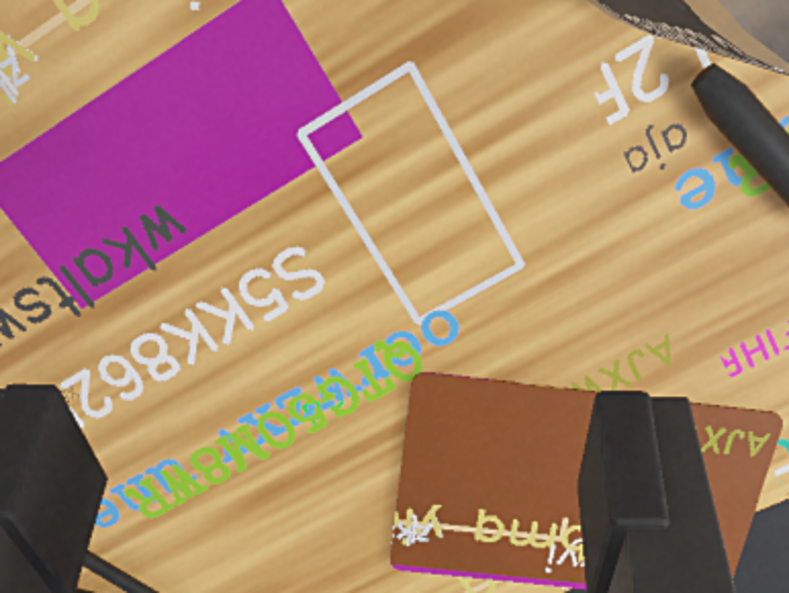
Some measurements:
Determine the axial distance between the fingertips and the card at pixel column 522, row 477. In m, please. 0.047 m.
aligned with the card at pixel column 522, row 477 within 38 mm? No.
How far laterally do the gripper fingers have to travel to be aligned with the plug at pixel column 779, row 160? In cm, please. Right by 7.8 cm.
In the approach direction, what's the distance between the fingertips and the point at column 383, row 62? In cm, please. 8.8 cm.
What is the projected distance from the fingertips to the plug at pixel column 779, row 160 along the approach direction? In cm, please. 7.5 cm.
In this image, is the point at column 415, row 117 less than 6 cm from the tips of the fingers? No.
